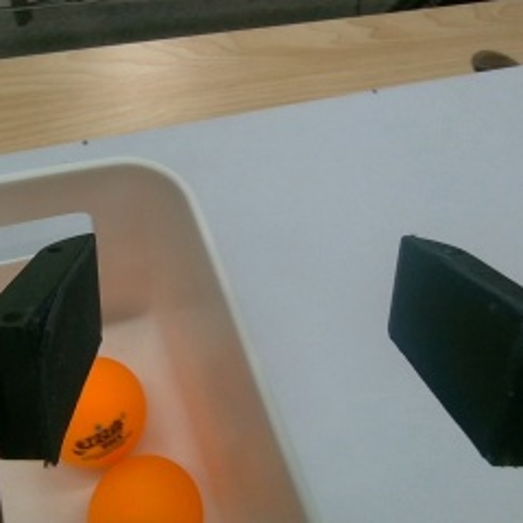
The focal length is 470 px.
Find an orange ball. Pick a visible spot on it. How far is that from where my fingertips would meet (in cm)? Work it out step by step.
Where the fingertips would meet: pixel (240, 270), depth ≈ 11.2 cm
Orange ball: pixel (144, 493), depth ≈ 16.4 cm
Forward = object depth - fingertip depth = 16.4 - 11.2 = 5.2 cm
Right of the fingertips ≈ -2.8 cm
Down from the fingertips ≈ 7.9 cm
Straight-line distance = sqrt(forward^2 + right^2 + down^2) = sqrt(5.2^2 + (-2.8)^2 + 7.9^2) = 9.9 cm
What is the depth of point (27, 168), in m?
0.260
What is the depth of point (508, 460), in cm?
7.6
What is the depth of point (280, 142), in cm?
29.4
